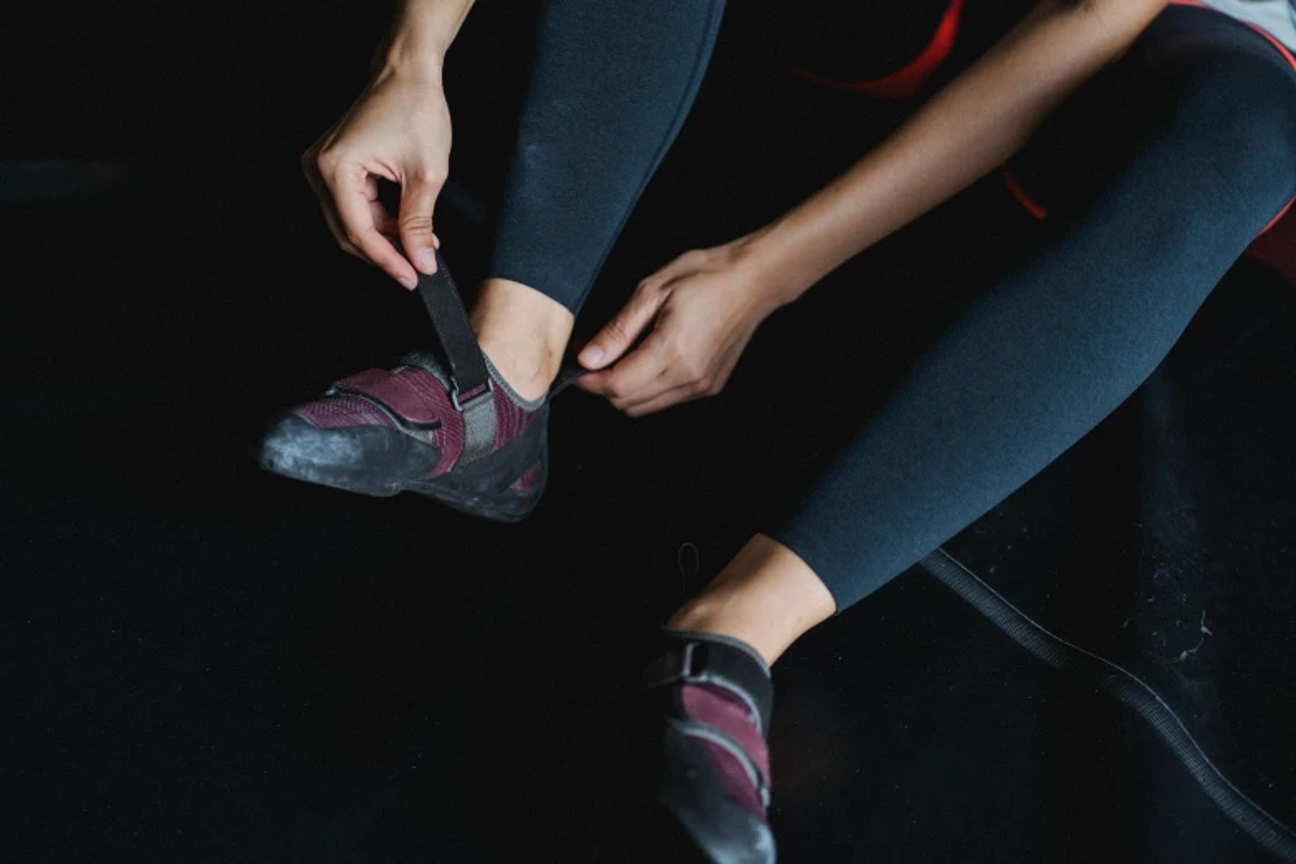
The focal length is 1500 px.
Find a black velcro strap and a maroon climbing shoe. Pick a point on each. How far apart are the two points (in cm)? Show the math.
Black velcro strap: at (454, 331), depth ≈ 110.3 cm
Maroon climbing shoe: at (426, 426), depth ≈ 108.6 cm
Offset across the image ≈ 7.2 cm
Depth offset = 110.3 - 108.6 = 1.7 cm
Straight-line distance = √(offset across the image² + depth offset²) = √(7.2² + 1.7²) = 7.4 cm
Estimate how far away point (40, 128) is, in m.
1.561
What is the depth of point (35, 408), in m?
1.359
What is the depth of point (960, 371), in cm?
103.7
